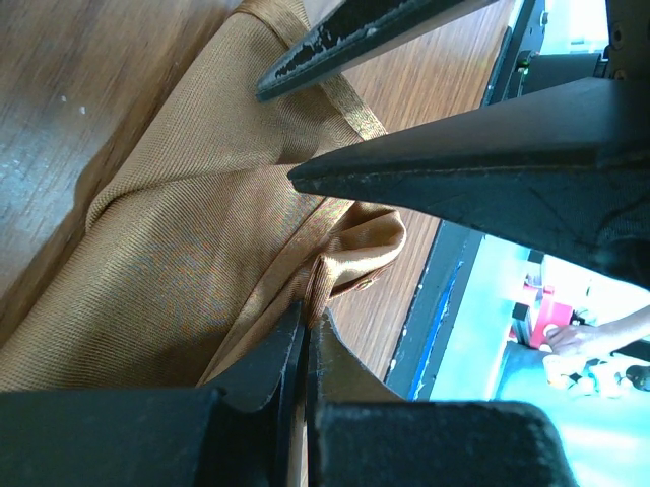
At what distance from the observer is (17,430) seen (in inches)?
1.22

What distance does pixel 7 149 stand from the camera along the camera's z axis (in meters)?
0.073

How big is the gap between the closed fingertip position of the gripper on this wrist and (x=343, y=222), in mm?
38

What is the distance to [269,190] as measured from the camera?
0.424ft

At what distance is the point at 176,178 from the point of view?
0.321 feet

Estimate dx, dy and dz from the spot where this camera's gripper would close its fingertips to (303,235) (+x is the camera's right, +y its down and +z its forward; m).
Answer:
(-0.002, -0.028, -0.004)

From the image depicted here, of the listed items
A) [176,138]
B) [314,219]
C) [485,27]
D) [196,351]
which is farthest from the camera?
[485,27]

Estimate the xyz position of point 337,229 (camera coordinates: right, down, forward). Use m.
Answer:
(0.002, -0.007, 0.159)

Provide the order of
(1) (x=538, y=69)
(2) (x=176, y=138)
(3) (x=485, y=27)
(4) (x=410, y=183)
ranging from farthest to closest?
(1) (x=538, y=69) → (3) (x=485, y=27) → (2) (x=176, y=138) → (4) (x=410, y=183)

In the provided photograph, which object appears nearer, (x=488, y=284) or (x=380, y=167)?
(x=380, y=167)

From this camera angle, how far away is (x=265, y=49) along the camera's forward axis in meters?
0.114

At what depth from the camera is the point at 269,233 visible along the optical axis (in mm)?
134

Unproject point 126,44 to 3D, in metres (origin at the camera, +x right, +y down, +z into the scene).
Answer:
(-0.045, -0.044, 0.086)

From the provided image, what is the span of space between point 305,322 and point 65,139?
7.8 centimetres

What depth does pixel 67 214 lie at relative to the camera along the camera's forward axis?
0.083 meters

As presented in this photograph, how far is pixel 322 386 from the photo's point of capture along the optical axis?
0.246 feet

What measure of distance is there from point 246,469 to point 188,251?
0.229ft

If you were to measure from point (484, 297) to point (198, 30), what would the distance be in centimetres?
45.2

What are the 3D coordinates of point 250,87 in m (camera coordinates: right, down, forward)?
(-0.023, -0.046, 0.113)

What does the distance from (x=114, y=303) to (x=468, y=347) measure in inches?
17.08

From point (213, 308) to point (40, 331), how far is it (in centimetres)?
4.6

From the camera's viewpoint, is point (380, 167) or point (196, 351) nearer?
point (380, 167)

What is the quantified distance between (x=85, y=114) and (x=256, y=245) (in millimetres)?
62

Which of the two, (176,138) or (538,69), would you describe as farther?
(538,69)

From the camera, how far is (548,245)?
58 mm

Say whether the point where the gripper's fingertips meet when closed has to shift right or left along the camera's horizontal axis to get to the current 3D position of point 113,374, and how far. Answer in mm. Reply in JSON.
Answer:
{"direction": "left", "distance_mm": 47}

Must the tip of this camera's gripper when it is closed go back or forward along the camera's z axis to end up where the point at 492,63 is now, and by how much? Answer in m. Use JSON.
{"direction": "forward", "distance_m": 0.168}
